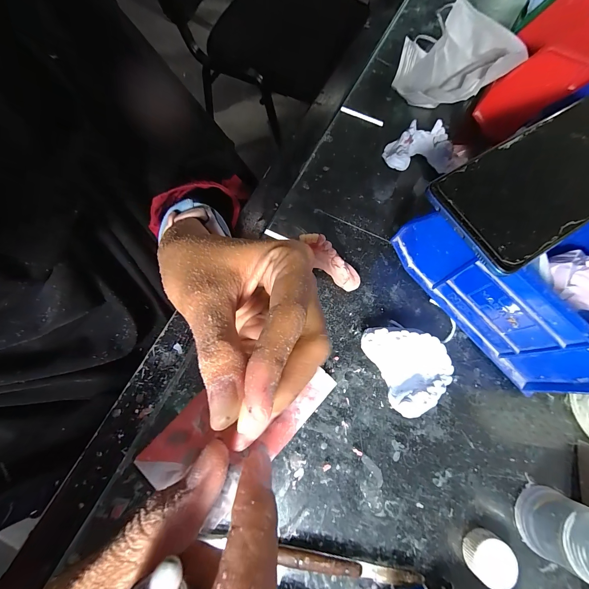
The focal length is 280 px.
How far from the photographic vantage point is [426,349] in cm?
21.4

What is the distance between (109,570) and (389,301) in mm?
234

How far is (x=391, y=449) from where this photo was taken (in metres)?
0.212

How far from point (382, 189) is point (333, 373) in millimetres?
195

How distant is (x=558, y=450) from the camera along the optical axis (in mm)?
215

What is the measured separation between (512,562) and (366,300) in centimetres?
20.2

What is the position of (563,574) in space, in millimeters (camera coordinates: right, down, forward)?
(191, 198, 190)

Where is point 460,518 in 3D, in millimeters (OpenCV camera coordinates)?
(123, 165, 199)

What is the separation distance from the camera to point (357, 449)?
8.32 inches

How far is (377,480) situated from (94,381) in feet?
0.799

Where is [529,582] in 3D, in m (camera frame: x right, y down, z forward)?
(0.164, 0.200, 0.186)

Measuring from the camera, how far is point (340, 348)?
23.7 cm

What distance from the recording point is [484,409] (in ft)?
0.734

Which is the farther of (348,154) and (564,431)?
(348,154)

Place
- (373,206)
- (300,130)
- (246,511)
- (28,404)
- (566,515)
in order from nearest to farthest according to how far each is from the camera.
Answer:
(246,511), (566,515), (28,404), (373,206), (300,130)

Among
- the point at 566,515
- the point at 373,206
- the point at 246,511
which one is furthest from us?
the point at 373,206

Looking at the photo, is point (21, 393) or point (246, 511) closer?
point (246, 511)

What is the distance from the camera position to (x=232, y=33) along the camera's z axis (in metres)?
0.917

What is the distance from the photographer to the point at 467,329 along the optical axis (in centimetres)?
23.9

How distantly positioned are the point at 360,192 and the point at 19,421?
34.1cm

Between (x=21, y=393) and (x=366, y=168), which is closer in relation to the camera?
(x=21, y=393)

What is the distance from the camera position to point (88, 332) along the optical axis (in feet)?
0.719

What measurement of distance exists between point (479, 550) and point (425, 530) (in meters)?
0.033
